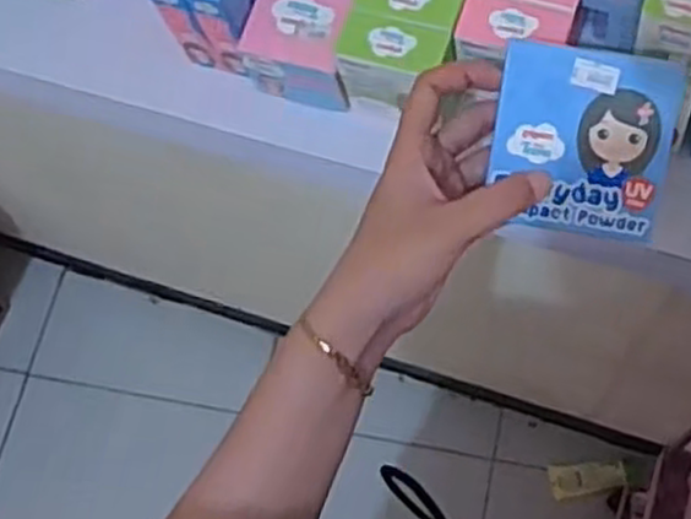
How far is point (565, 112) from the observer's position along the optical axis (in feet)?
1.43

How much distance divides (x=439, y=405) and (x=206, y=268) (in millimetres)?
479

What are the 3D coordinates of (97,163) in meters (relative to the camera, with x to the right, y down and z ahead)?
(-0.385, -0.149, 1.558)

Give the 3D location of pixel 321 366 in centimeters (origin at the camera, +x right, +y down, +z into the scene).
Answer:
(-1.0, 5.2, 45.4)

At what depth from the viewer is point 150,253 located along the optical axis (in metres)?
1.65

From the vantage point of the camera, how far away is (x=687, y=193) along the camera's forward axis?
0.54m

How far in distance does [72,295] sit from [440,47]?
4.008 feet

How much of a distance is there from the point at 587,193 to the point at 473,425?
3.611 ft

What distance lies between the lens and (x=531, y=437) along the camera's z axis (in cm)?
147.7

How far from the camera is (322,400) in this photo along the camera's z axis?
17.99 inches

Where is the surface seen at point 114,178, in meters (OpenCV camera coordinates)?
(-0.365, -0.128, 1.583)

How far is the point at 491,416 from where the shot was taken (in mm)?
1495

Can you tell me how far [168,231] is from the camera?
1.65 metres

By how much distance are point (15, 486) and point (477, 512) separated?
2.388 feet

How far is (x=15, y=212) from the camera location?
151.7 cm

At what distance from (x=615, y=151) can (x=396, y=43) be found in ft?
0.48

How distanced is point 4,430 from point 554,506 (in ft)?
2.87

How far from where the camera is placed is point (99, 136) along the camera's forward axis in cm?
154.6
